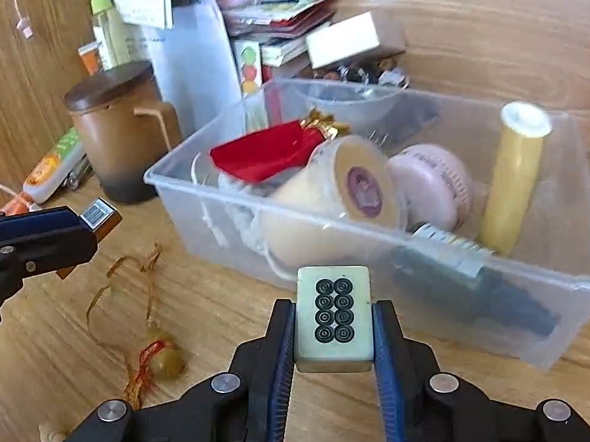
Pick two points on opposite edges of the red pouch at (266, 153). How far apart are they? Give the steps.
Real span ≈ 8.7 cm
Endpoints: (221, 171), (341, 124)
Span in the image = √((341 - 221)² + (171 - 124)²) = 129 px
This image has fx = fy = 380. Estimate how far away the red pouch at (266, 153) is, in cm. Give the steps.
Distance from the camera = focal length × real span / span in the image = 380 × 8.7 / 129 = 25.6 cm
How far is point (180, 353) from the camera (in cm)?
20.2
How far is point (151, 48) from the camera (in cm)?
35.1
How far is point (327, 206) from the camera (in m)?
0.178
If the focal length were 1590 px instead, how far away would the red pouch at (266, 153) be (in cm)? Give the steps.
Distance from the camera = focal length × real span / span in the image = 1590 × 8.7 / 129 = 107.2 cm
